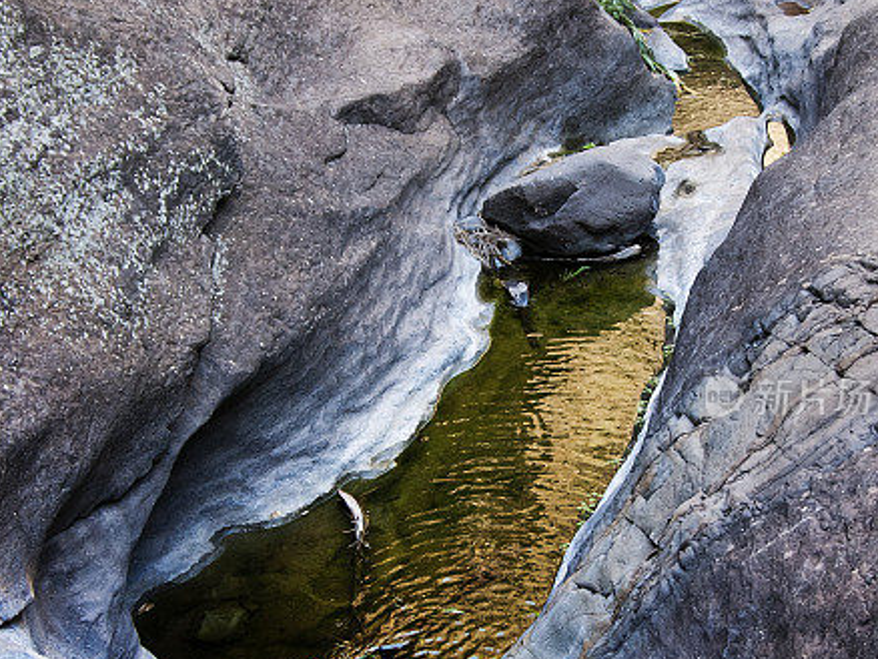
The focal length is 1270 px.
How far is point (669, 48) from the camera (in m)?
8.242
